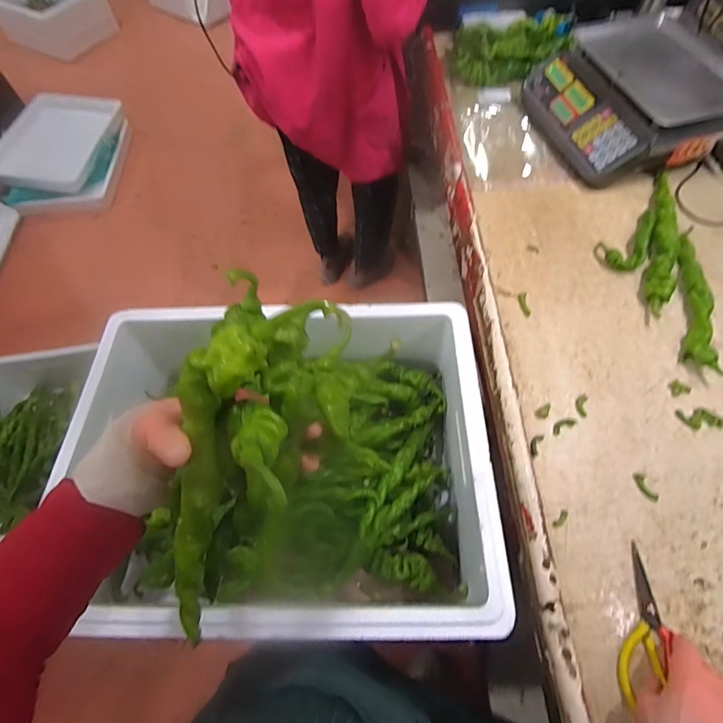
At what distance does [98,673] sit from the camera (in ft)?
4.099

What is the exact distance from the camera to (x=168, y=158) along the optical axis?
7.212ft

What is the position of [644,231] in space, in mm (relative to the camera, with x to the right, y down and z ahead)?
(524, -242, 785)

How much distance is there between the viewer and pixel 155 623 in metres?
0.550

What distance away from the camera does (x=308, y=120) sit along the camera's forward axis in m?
0.978

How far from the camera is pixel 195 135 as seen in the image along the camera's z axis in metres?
2.376

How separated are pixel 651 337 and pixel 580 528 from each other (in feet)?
1.145

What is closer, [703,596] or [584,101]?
[703,596]

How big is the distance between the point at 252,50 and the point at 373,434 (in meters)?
0.850

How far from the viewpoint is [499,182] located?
0.884 meters

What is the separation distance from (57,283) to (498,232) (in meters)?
1.811

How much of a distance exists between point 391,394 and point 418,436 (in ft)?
0.277

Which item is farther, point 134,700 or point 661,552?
point 134,700

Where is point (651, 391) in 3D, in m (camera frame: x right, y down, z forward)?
(0.447, 0.044, 0.674)

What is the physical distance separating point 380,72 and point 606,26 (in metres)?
0.509

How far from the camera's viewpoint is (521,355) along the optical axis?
69.8 centimetres

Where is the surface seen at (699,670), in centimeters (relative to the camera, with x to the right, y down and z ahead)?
(33.0, 29.8, 44.9)

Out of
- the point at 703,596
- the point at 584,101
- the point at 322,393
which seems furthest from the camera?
the point at 584,101

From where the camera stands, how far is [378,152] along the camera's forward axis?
44.66 inches

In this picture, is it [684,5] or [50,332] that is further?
[50,332]

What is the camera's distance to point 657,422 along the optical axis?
65.0 centimetres

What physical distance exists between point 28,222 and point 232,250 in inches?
37.90

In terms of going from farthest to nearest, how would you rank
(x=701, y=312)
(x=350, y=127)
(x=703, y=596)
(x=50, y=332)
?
(x=50, y=332), (x=350, y=127), (x=701, y=312), (x=703, y=596)
